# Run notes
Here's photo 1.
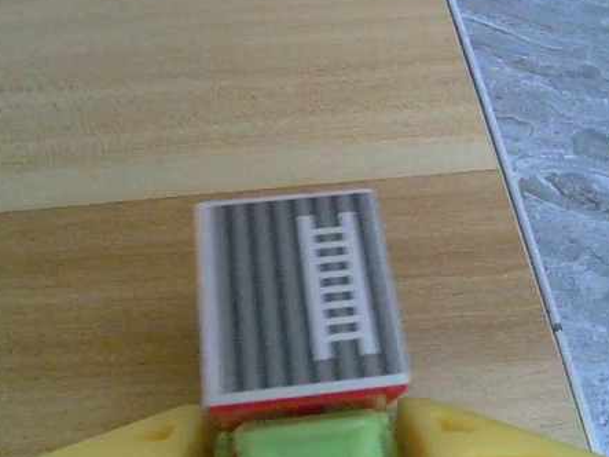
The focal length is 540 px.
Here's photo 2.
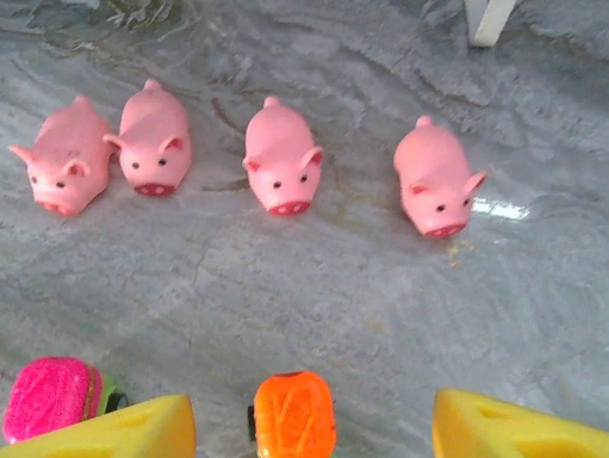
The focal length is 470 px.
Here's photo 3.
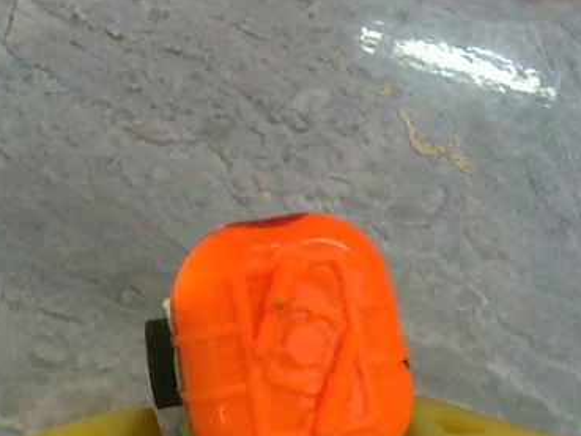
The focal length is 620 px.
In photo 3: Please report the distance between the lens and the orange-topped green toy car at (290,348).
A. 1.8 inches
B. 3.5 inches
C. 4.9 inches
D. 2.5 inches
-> D.
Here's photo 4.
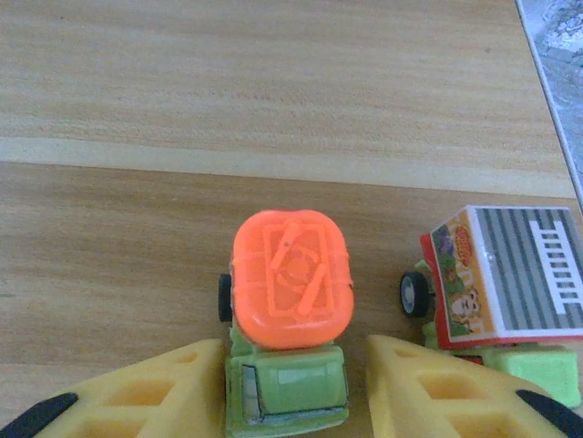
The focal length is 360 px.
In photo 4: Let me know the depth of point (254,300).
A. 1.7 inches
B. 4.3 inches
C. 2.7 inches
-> C.
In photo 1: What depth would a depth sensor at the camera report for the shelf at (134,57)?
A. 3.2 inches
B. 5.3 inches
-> B.
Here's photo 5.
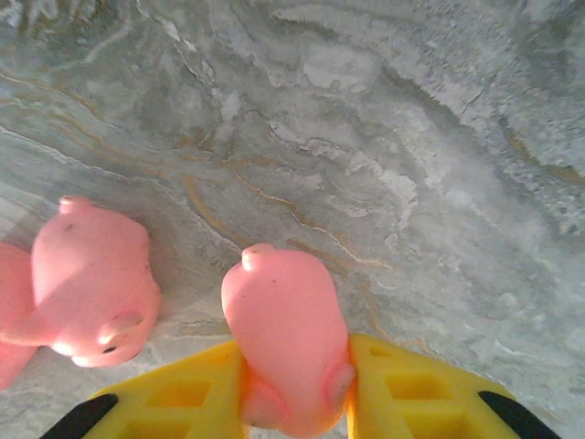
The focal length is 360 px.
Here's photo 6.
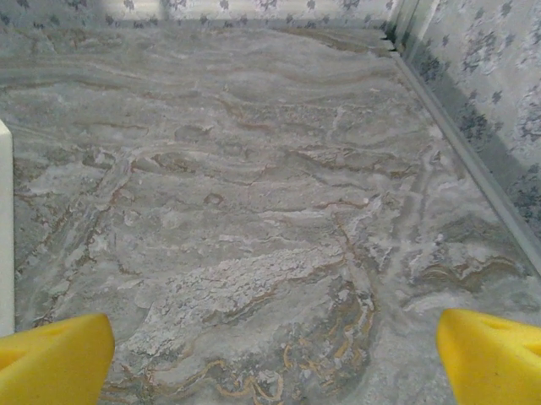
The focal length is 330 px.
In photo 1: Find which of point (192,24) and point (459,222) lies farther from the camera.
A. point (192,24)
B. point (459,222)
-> A.
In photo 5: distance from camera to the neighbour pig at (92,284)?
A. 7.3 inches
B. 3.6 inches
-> B.
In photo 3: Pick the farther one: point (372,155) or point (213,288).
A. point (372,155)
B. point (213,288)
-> A.
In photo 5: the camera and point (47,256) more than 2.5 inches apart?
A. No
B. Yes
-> B.
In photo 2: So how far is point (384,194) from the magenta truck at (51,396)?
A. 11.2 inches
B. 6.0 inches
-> B.
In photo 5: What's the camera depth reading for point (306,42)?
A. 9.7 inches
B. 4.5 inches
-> B.
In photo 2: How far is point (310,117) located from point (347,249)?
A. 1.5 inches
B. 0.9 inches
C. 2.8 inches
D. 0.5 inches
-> C.
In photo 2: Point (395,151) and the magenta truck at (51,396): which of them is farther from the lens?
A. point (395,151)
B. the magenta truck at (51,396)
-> A.
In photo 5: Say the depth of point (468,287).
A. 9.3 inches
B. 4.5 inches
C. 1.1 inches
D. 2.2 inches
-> B.
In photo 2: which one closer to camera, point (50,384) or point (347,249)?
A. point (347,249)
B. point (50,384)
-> B.
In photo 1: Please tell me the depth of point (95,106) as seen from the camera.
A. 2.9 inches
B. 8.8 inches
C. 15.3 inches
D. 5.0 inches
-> D.
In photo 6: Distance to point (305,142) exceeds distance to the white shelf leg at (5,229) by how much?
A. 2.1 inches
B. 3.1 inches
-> B.
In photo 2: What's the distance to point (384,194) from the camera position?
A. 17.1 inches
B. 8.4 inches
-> B.
